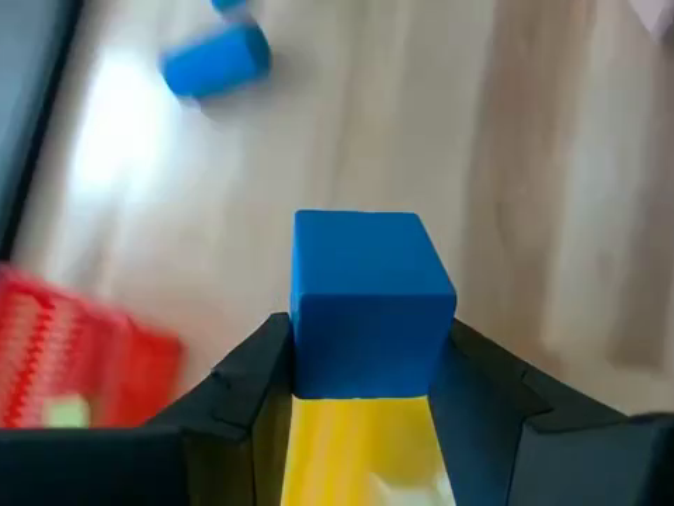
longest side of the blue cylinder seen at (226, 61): 0.07 metres.
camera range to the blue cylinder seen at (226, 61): 0.26 metres.
